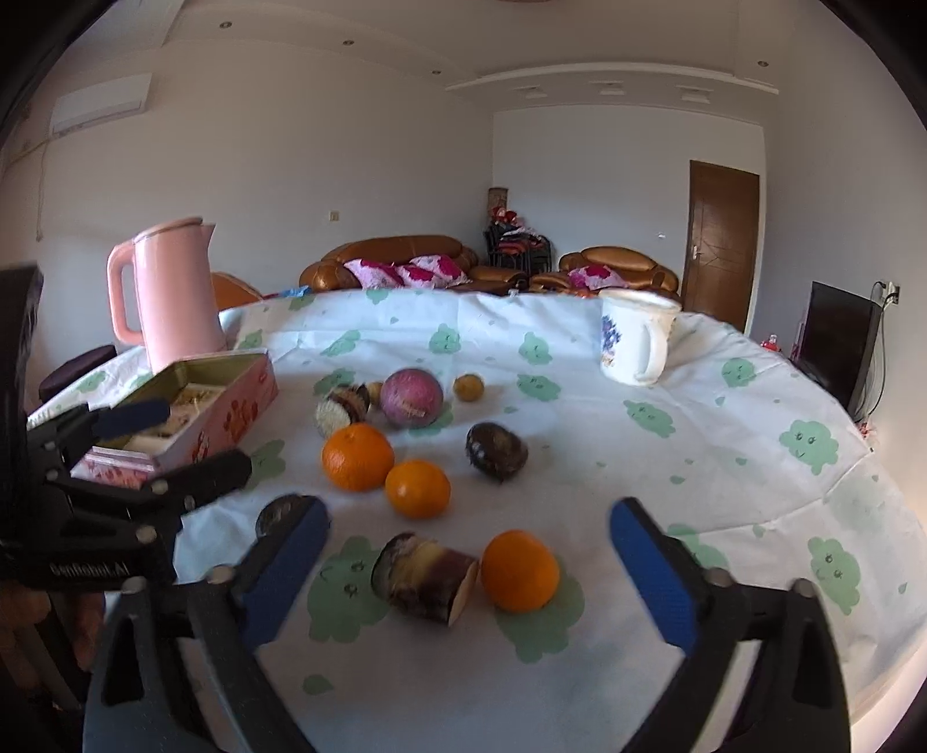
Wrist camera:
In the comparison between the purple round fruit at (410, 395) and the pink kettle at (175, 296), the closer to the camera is the purple round fruit.
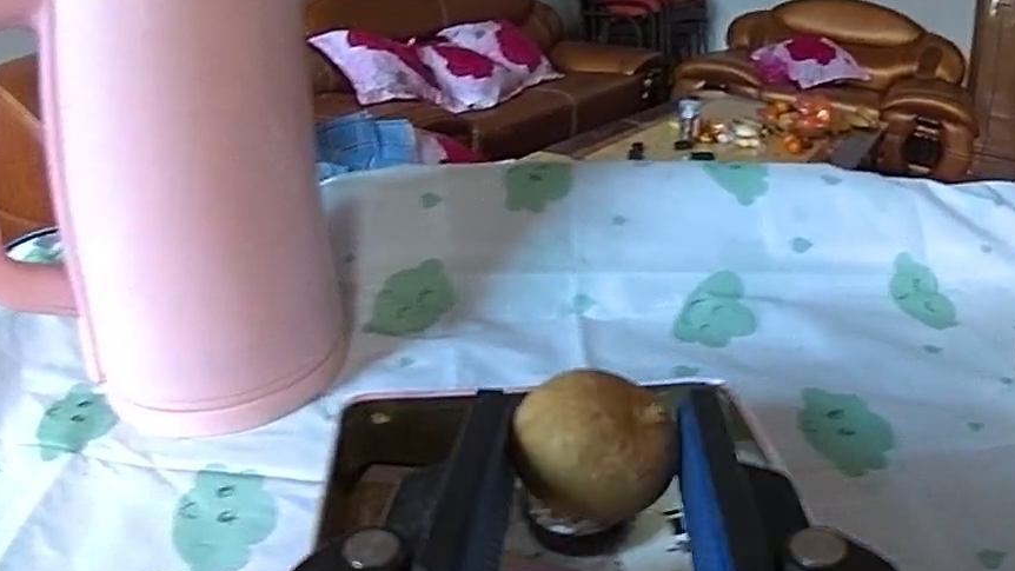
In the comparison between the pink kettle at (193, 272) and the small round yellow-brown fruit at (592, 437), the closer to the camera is the small round yellow-brown fruit.
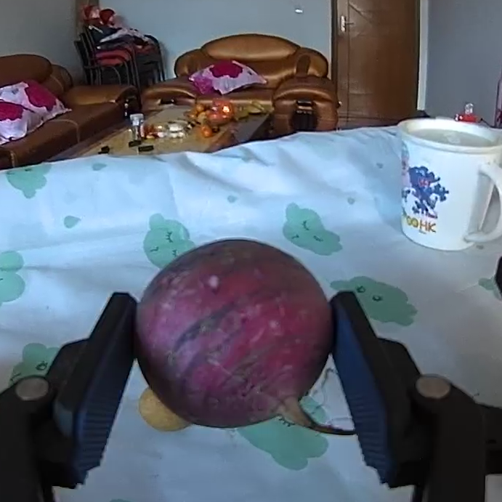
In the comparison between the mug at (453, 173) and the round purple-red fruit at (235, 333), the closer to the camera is the round purple-red fruit.
